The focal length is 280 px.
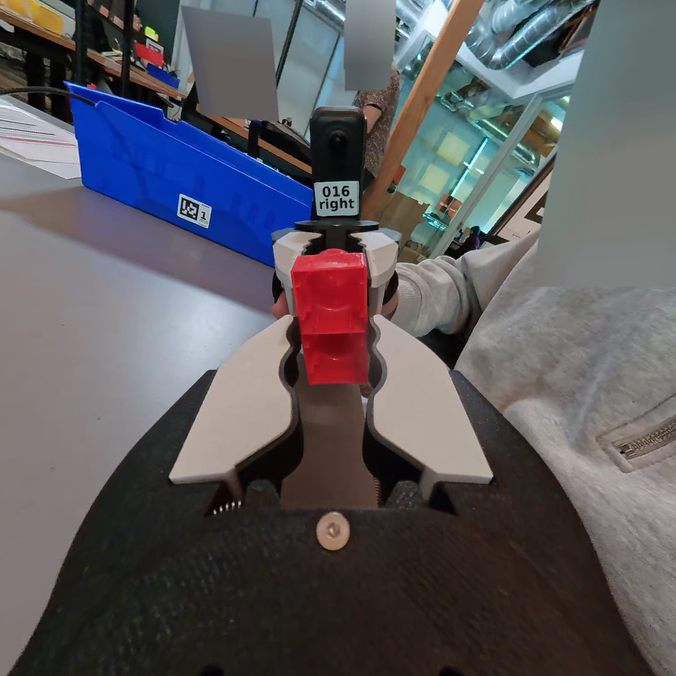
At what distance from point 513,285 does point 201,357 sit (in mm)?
320

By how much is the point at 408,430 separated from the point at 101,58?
3.267 meters

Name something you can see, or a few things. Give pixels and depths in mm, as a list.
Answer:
- blue bin (175, 175): 348 mm
- red two-stud brick (331, 317): 124 mm
- grey table (110, 312): 216 mm

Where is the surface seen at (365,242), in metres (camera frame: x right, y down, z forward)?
(0.018, -0.062, 0.182)

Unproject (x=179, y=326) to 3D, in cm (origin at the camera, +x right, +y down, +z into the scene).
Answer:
(-13.3, -1.0, 23.7)

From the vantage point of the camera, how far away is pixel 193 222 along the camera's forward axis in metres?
0.384

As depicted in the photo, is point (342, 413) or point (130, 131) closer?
point (342, 413)

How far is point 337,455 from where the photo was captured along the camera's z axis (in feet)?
0.675

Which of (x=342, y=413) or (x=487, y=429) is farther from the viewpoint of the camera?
(x=342, y=413)

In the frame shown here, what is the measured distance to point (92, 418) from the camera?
5.98 inches

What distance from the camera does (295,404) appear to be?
3.16 inches

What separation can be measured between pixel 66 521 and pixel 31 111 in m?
0.719

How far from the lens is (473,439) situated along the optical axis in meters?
0.071

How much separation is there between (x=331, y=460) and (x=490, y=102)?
19.114 ft

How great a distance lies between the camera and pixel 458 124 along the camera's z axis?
4.993 m

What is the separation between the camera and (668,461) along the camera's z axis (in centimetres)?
15.3

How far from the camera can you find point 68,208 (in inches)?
11.92

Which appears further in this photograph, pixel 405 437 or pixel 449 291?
pixel 449 291
